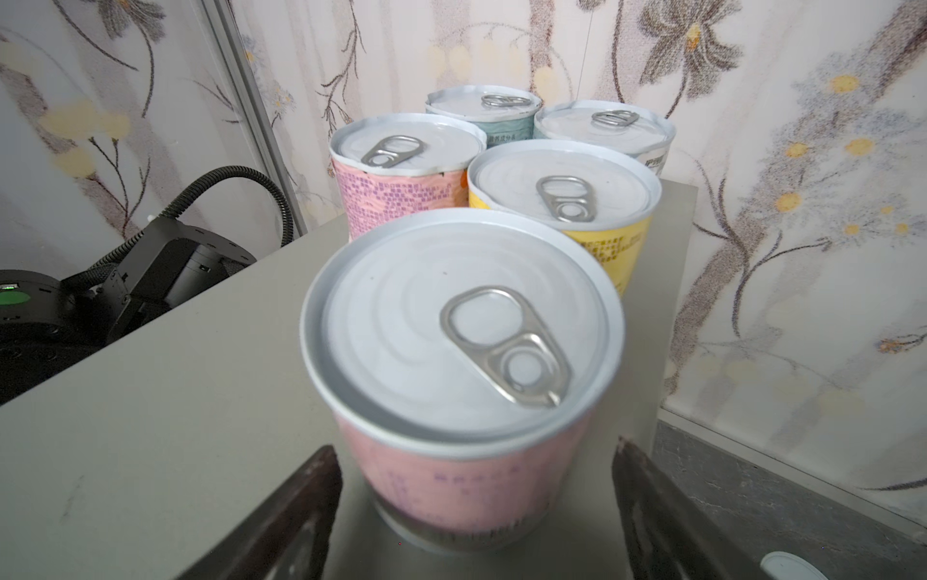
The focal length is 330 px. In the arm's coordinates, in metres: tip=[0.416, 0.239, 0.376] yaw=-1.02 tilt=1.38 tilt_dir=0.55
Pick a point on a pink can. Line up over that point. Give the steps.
Pink can: at (400, 158)
Where the gripper would land: (472, 465)
Error right in the picture ≈ -0.032 m
Error up in the picture ≈ 0.102 m
Picture right, in the arm's axes = (cos(yaw), sin(yaw)) = (cos(-1.02), sin(-1.02)) = (0.523, -0.852)
Picture up, in the arm's axes = (-sin(yaw), cos(yaw)) = (0.852, 0.523)
Move = error right × picture right + error up × picture up = -0.032 × (0.523, -0.852) + 0.102 × (0.852, 0.523) = (0.070, 0.081) m
Goal = tip + move = (0.416, 0.239) + (0.070, 0.081) = (0.486, 0.320) m
Length of the move = √(0.070² + 0.081²) = 0.107 m
Already lined up (within 0.02 m)? 0.107 ≥ 0.02, so no
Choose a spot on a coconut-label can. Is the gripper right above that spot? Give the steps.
Coconut-label can: at (625, 127)
Where the gripper would land: (472, 465)
Error right in the picture ≈ 0.084 m
Error up in the picture ≈ 0.147 m
Picture right, in the arm's axes = (cos(yaw), sin(yaw)) = (cos(-1.02), sin(-1.02)) = (0.523, -0.852)
Picture up, in the arm's axes = (-sin(yaw), cos(yaw)) = (0.852, 0.523)
Move = error right × picture right + error up × picture up = 0.084 × (0.523, -0.852) + 0.147 × (0.852, 0.523) = (0.169, 0.005) m
Goal = tip + move = (0.416, 0.239) + (0.169, 0.005) = (0.585, 0.244) m
Length of the move = √(0.169² + 0.005²) = 0.169 m
Lined up (within 0.02 m)? 0.169 ≥ 0.02, so no
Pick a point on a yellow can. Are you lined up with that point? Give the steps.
Yellow can: at (577, 186)
Where the gripper would land: (472, 465)
Error right in the picture ≈ 0.041 m
Error up in the picture ≈ 0.079 m
Picture right, in the arm's axes = (cos(yaw), sin(yaw)) = (cos(-1.02), sin(-1.02)) = (0.523, -0.852)
Picture up, in the arm's axes = (-sin(yaw), cos(yaw)) = (0.852, 0.523)
Move = error right × picture right + error up × picture up = 0.041 × (0.523, -0.852) + 0.079 × (0.852, 0.523) = (0.089, 0.006) m
Goal = tip + move = (0.416, 0.239) + (0.089, 0.006) = (0.505, 0.245) m
Length of the move = √(0.089² + 0.006²) = 0.089 m
Lined up (within 0.02 m)? 0.089 ≥ 0.02, so no
